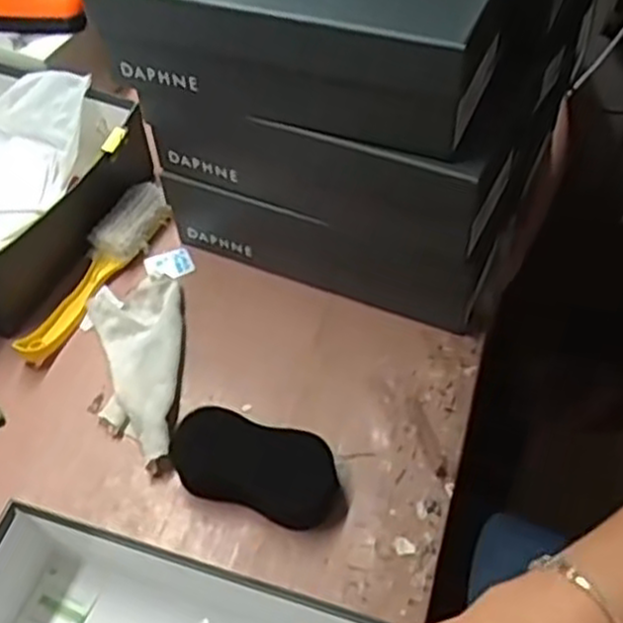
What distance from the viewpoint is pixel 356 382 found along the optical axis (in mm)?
689

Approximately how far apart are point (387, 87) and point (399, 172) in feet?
0.221

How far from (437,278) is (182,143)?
24.4 cm

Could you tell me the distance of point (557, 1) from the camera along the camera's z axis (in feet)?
2.273

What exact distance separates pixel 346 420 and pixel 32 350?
28.5 cm

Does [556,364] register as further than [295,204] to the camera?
Yes

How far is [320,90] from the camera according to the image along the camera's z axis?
1.790 feet

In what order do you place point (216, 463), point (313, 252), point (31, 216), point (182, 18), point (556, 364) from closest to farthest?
point (182, 18)
point (216, 463)
point (313, 252)
point (31, 216)
point (556, 364)

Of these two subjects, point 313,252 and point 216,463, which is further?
point 313,252

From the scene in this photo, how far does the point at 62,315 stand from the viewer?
712mm

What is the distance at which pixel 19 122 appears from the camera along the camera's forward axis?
788 mm

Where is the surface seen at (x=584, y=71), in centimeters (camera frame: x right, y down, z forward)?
(36.5, -32.3, 105.8)

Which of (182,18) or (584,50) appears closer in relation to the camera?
(182,18)

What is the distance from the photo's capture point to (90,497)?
0.619 metres

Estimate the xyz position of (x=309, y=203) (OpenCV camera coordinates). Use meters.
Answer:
(-0.002, -0.091, 0.647)

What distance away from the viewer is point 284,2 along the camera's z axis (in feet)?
1.920

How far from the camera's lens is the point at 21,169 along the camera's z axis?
31.23 inches

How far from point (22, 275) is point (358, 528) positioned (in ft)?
1.403

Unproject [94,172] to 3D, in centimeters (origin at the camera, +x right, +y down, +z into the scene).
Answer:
(-21.1, -13.5, 73.7)

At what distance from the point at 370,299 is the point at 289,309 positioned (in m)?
0.080

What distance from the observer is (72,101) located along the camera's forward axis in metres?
0.777

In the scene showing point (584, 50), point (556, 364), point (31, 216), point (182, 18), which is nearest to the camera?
point (182, 18)

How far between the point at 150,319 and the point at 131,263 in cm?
7.1
